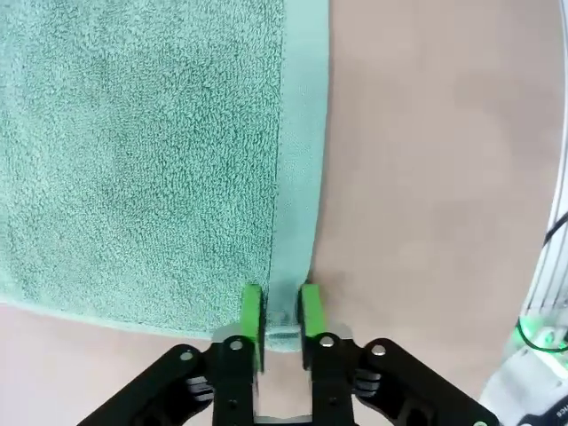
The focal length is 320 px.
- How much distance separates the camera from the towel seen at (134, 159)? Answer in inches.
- 5.3 in
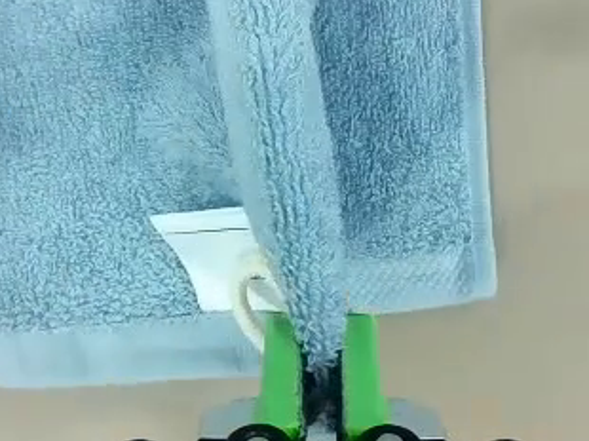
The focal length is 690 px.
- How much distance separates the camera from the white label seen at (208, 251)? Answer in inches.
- 8.0 in
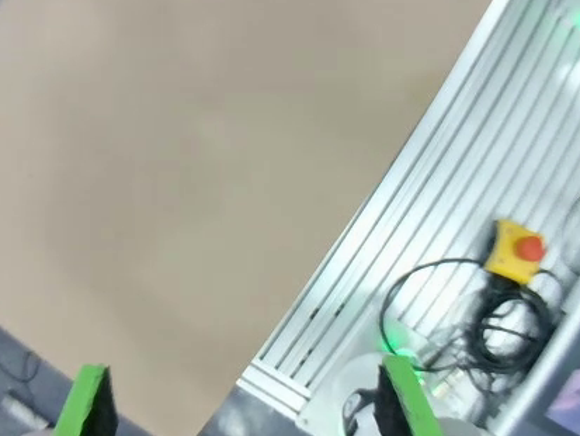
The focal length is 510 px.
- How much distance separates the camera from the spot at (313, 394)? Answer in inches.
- 31.8 in
